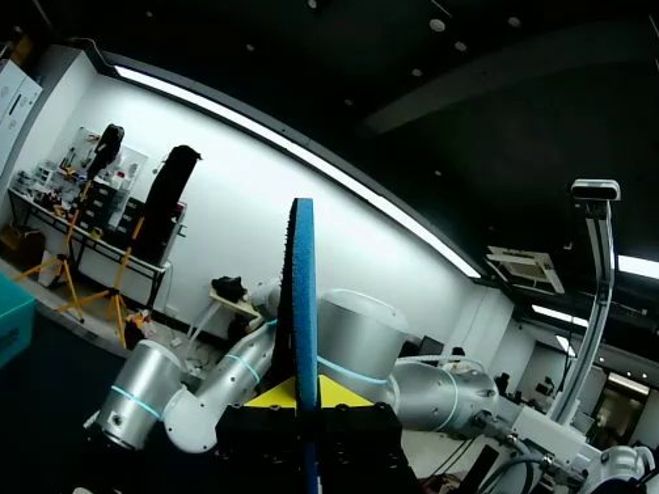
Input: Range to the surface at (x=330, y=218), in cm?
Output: Estimated at 350.7 centimeters.
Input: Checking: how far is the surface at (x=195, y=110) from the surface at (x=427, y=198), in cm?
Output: 320.6 centimeters or so.
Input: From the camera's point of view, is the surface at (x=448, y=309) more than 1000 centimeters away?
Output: Nope
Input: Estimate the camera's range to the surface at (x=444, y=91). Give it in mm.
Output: Roughly 1697 millimeters.
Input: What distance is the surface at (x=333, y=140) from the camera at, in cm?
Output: That's 308.2 centimeters.
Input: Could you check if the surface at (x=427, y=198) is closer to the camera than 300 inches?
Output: Yep
